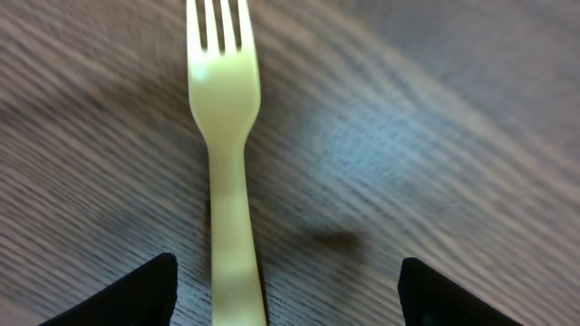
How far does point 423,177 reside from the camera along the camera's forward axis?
117 millimetres

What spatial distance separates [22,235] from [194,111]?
82 mm

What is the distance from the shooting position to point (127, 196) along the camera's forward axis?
112mm

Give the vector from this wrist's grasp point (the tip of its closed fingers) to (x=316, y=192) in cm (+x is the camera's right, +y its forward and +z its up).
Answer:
(1.1, 2.0, 2.3)

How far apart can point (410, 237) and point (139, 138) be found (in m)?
0.113

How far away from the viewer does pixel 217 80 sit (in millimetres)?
106

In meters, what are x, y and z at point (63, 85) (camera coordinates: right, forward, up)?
(-0.084, 0.108, 0.029)

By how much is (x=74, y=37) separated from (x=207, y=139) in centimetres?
6.1

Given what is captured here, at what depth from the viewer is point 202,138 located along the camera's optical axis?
11.2 cm

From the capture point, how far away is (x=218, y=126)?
0.107 meters

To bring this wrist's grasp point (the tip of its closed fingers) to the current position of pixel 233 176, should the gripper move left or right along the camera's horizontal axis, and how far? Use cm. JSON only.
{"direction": "left", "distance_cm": 2.1}

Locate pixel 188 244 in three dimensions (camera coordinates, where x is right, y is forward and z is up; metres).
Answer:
(-0.040, 0.114, -0.031)

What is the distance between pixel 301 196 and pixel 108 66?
0.087 meters

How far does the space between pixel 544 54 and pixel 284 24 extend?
10.4cm

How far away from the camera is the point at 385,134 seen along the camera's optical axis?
0.378 ft

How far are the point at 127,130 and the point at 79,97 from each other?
0.070 ft

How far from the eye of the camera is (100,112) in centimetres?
10.9

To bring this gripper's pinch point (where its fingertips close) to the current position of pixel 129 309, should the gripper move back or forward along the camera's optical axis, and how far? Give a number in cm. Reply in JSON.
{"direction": "back", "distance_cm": 2.7}

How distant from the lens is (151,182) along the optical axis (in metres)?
0.112

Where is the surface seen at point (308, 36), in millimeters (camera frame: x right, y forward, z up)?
(7, 111, 48)

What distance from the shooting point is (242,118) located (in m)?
0.108

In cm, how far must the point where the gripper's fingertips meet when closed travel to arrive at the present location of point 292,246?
2.1
